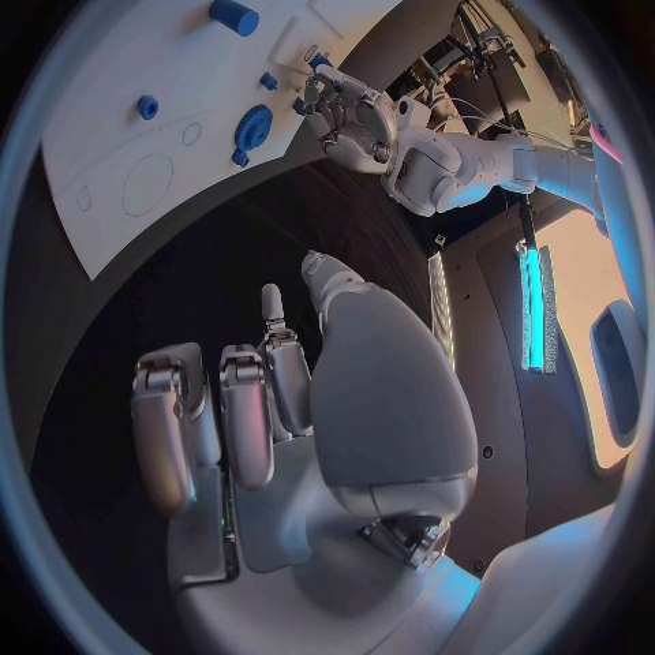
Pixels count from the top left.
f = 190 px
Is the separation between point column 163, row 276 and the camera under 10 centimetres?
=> No.
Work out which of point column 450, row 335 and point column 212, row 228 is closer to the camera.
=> point column 212, row 228
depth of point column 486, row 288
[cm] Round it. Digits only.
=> 139
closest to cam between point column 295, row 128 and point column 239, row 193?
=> point column 295, row 128
